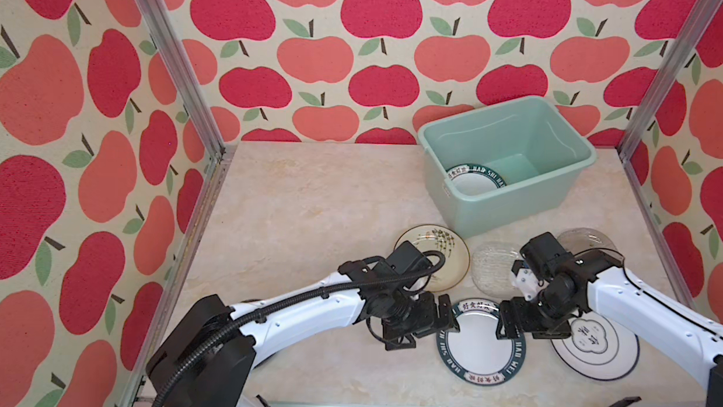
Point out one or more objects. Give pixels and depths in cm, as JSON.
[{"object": "mint green plastic bin", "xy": [505, 165], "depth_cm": 115.4}]
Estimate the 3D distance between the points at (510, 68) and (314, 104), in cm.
52.4
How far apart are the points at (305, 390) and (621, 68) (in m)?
1.046
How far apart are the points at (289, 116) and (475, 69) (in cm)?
52.0
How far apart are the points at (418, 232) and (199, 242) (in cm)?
53.6
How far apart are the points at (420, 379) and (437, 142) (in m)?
0.541
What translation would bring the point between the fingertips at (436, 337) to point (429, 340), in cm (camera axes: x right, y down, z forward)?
-0.8, 3.3, 7.7
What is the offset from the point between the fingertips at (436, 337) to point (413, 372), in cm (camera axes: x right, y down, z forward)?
-4.3, 8.2, 3.6
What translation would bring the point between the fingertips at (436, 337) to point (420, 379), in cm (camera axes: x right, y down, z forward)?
-3.0, 9.2, 2.4
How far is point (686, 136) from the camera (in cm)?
100.8
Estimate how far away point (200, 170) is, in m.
1.207
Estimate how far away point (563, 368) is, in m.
0.842
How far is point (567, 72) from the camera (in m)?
1.094
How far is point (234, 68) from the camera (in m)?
1.069
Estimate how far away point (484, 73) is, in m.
1.098
